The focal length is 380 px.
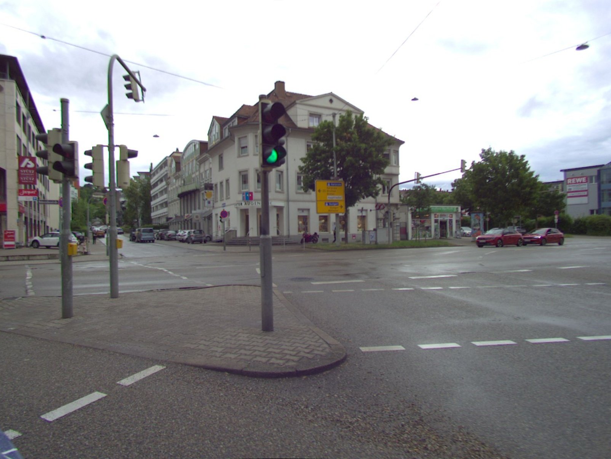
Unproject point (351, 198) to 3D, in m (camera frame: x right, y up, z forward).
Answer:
(3.60, 2.42, 30.66)

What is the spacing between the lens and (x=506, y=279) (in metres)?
11.0

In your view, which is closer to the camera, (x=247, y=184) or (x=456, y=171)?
(x=456, y=171)

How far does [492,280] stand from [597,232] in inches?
2511

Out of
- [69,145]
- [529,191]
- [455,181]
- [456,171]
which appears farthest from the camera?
[455,181]

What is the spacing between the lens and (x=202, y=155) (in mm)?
55839

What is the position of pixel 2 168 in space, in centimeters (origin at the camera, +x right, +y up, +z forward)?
(-2579, 499, 3077)

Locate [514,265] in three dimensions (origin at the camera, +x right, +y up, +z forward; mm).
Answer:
(7845, -1317, 14946)

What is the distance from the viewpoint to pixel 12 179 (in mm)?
31079

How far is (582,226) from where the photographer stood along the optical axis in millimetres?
64158

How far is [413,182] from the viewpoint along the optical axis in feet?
100

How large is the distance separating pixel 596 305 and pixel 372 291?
13.4 feet

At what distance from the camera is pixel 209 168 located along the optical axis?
2028 inches

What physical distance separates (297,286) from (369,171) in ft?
69.7

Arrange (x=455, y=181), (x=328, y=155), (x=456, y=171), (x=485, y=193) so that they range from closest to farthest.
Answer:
(x=456, y=171), (x=328, y=155), (x=485, y=193), (x=455, y=181)

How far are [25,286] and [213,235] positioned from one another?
36.6m

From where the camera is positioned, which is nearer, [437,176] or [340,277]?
[340,277]

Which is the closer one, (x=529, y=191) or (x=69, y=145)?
(x=69, y=145)

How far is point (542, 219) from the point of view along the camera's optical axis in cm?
6979

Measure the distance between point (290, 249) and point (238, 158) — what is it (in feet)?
34.6

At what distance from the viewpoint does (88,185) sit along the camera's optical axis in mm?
7392

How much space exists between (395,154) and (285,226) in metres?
16.7

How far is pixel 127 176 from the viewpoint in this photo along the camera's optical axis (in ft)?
25.3
